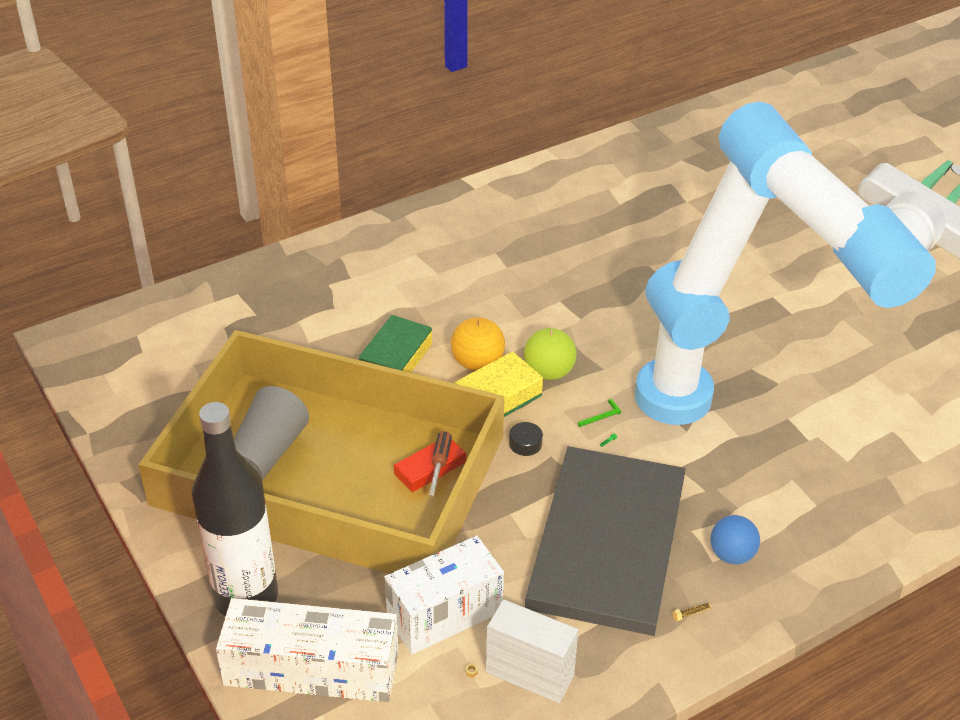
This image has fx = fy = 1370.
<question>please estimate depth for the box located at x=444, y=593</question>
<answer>1.51 meters.</answer>
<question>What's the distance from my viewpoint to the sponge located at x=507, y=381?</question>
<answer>1.82 meters.</answer>
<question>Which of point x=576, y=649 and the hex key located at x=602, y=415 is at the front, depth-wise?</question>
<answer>Point x=576, y=649.</answer>
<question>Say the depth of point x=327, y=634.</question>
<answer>1.48 meters.</answer>
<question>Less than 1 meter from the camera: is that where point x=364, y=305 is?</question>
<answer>No.</answer>
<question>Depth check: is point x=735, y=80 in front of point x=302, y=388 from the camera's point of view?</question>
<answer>No.</answer>
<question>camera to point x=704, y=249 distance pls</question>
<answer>1.66 meters.</answer>
